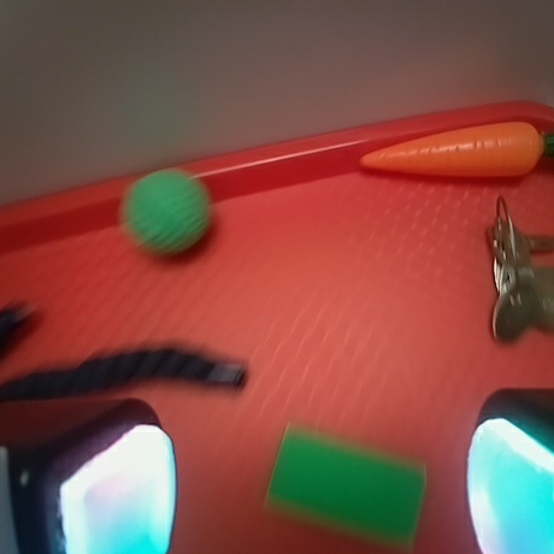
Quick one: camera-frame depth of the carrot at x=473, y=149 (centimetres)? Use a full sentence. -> Seen from the camera, the carrot at x=473, y=149 lies at a depth of 20.2 centimetres.
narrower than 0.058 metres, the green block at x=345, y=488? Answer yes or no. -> yes
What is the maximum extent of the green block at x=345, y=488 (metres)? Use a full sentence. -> Tip to tip, the green block at x=345, y=488 measures about 0.065 metres.
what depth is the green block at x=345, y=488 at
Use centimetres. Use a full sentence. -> The green block at x=345, y=488 is at a depth of 16.4 centimetres.
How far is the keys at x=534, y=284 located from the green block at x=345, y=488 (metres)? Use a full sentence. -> Measured point to point, the keys at x=534, y=284 and the green block at x=345, y=488 are 0.133 metres apart.
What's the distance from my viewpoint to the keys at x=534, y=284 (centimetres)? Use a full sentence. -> The estimated depth of the keys at x=534, y=284 from the camera is 19.4 centimetres.
